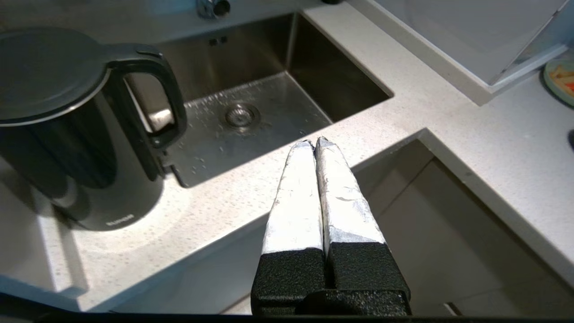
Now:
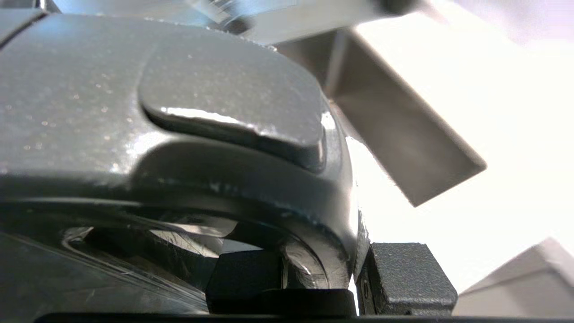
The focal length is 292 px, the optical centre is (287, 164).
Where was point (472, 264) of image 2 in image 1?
[377, 144]
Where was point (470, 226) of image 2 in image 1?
[377, 125]
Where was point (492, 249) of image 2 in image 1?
[390, 137]
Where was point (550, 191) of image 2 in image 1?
[426, 106]
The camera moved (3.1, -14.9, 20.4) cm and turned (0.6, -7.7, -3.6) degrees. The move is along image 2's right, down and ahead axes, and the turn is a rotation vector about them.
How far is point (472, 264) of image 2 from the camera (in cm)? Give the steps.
Match in image 1: (377, 144)
Lens distortion: small
Without the rotation = (377, 144) rotated by (-0.6, 7.7, 3.6) degrees = (423, 153)
Parallax in y = 153 - 264 = -111 px
Pixels from centre = 153 - 164 = -11 px
Depth = (focal length * move down - pixels from centre * move ahead) / parallax = (292 * (-14.9) - (-11) * 20.4) / (-111) = (-4350.8 - (-224.4)) / (-111) = -4126.4 / (-111) = 37.2 cm
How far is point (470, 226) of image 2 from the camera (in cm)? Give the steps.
Match in image 1: (377, 125)
Lens distortion: small
Without the rotation = (377, 125) rotated by (-0.6, 7.7, 3.6) degrees = (424, 133)
Parallax in y = 133 - 226 = -93 px
Pixels from centre = 133 - 164 = -31 px
Depth = (focal length * move down - pixels from centre * move ahead) / parallax = (292 * (-14.9) - (-31) * 20.4) / (-93) = (-4350.8 - (-632.4)) / (-93) = -3718.4 / (-93) = 40.0 cm
